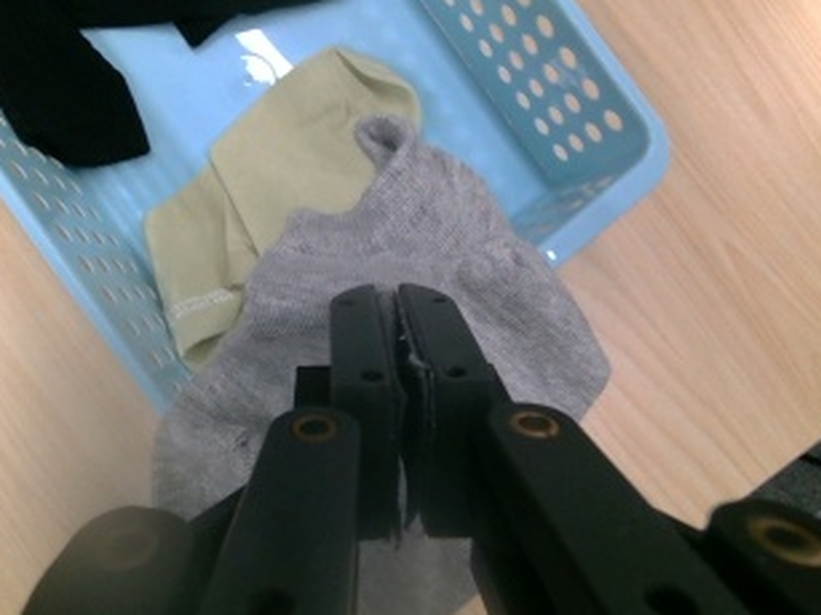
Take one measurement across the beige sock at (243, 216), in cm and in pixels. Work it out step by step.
True size ~ 15.3 cm
Opposite edges: (163, 300), (386, 66)
Size in the image = sqrt((386 - 163)**2 + (300 - 66)**2) = 323 px
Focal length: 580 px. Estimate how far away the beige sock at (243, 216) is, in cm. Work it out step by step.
Distance from the camera = focal length * true size / size in the image = 580 * 15.3 / 323 = 27.5 cm
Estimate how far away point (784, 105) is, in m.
0.291
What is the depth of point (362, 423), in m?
0.077
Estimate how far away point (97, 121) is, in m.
0.275
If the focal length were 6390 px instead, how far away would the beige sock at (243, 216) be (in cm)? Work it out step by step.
Distance from the camera = focal length * true size / size in the image = 6390 * 15.3 / 323 = 302.7 cm
